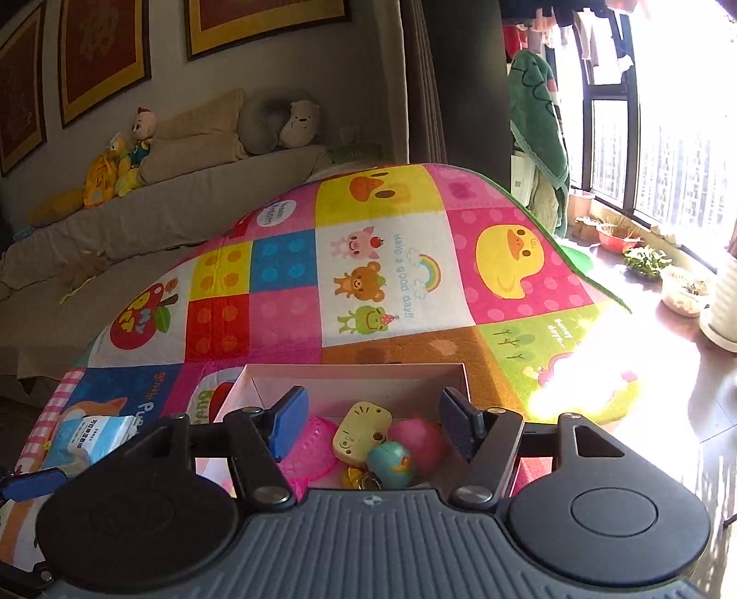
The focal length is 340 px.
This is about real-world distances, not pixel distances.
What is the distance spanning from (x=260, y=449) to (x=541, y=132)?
145.4cm

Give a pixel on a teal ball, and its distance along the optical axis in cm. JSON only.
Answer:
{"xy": [392, 466], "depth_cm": 23.1}

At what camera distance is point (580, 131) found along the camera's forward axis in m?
2.412

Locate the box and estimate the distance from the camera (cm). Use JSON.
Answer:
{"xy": [350, 371], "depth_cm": 28.7}

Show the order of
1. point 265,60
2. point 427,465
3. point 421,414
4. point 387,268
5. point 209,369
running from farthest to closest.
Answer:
point 265,60
point 387,268
point 209,369
point 421,414
point 427,465

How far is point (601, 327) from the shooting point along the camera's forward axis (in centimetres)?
39.1

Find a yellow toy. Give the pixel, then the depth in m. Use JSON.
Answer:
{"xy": [362, 431], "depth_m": 0.270}

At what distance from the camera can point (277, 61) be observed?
103.9 cm

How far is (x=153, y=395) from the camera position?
36.3 cm

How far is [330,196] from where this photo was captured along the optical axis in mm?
546

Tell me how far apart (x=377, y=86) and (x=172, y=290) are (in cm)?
106.8

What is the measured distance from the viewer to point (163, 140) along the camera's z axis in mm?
1086

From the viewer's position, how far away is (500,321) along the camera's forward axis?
0.436m

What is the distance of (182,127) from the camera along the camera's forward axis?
107.4cm

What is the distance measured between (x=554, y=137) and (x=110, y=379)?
5.044ft

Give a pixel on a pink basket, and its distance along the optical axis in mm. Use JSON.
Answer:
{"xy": [309, 449], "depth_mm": 262}

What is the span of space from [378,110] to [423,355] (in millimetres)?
1095

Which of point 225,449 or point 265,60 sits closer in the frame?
point 225,449

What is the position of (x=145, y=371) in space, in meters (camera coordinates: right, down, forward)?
(-0.322, 0.086, 0.404)

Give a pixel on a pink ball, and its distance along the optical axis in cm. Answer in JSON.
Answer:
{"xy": [417, 440], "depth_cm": 24.7}

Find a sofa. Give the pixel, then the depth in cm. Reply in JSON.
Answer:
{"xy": [138, 217], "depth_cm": 112.5}

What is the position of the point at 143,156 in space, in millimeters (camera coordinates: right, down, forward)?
(-992, -663, 1126)

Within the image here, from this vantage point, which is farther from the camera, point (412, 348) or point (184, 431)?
point (412, 348)
